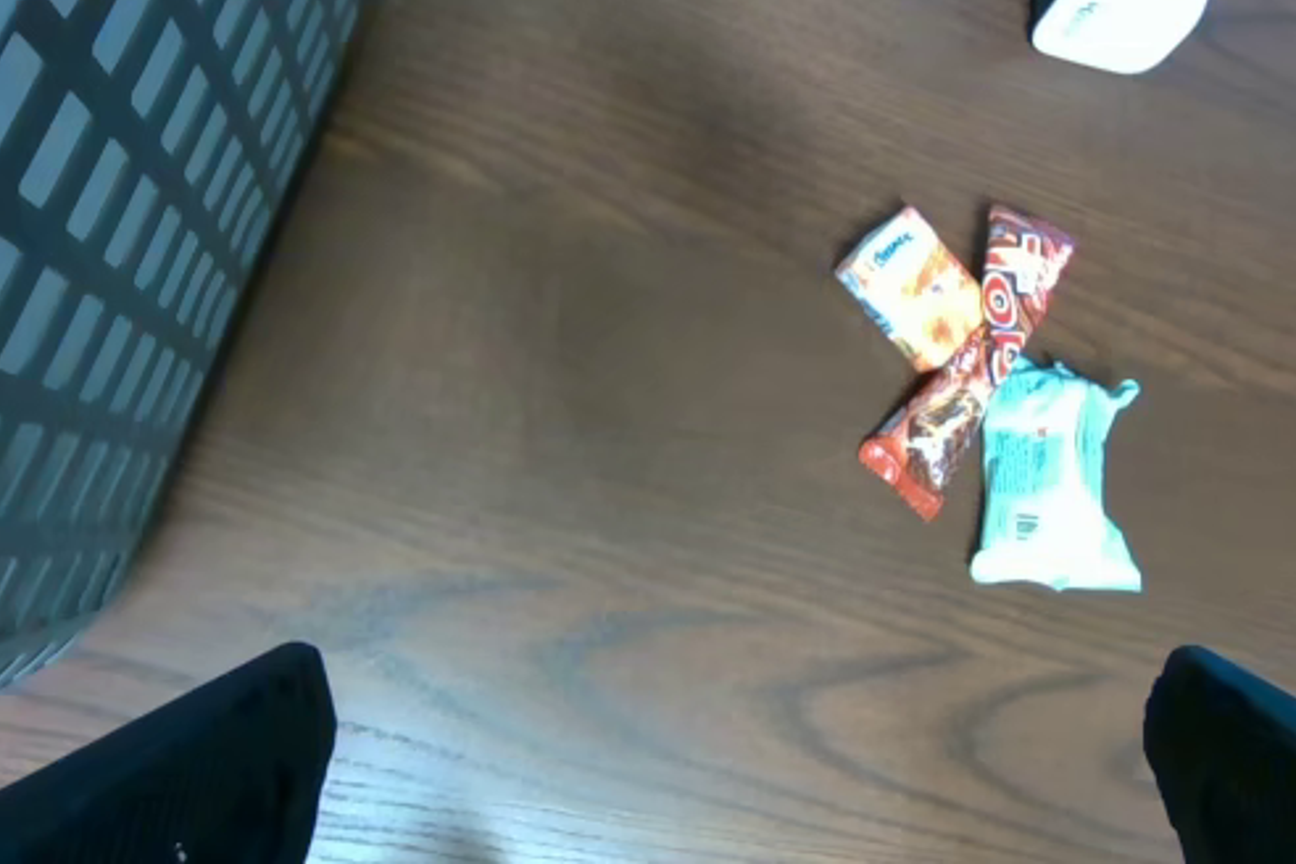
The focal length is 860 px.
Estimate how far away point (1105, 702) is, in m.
0.461
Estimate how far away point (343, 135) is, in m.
0.418
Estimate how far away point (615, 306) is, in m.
0.435
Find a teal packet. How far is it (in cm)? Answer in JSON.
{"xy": [1052, 543], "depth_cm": 45.6}
